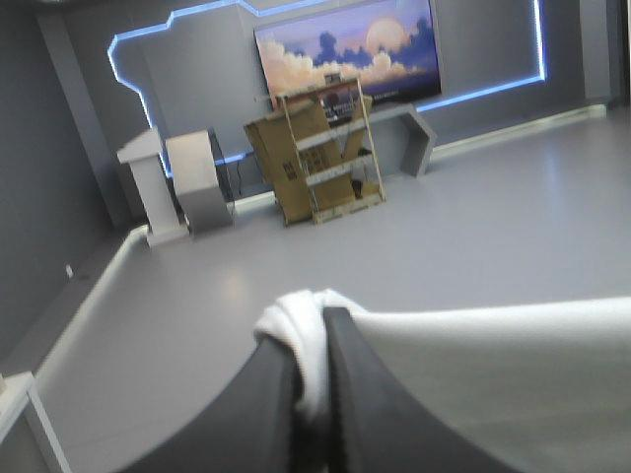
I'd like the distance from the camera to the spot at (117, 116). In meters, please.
Its depth is about 5.47 m.
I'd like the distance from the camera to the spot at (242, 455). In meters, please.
Its depth is about 0.06 m.
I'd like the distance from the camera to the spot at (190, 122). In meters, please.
Its depth is about 5.50 m.
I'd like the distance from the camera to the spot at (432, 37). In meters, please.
Its depth is about 5.68 m.
